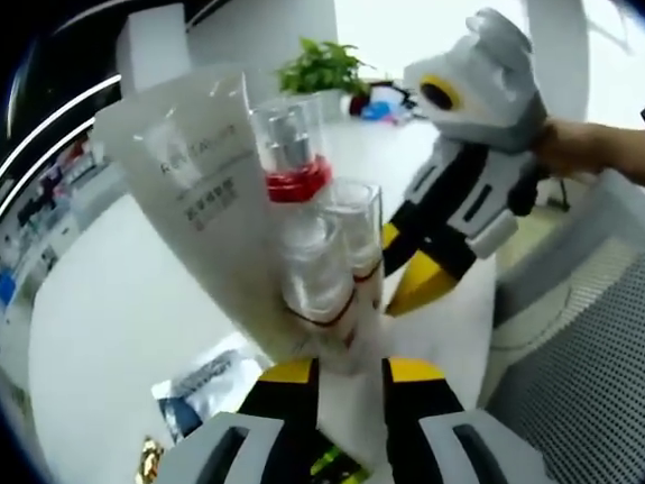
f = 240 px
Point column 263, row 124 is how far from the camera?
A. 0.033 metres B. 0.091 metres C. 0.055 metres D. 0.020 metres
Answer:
B. 0.091 metres
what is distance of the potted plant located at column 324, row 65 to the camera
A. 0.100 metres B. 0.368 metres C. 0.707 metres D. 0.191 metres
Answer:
C. 0.707 metres
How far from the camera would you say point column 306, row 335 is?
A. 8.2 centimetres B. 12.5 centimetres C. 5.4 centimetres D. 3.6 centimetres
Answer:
B. 12.5 centimetres
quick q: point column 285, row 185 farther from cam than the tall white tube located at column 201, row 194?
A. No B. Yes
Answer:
B. Yes
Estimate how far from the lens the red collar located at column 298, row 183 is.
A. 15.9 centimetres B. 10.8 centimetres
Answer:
B. 10.8 centimetres
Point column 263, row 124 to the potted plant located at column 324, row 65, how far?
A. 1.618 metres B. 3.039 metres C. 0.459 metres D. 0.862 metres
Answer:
D. 0.862 metres
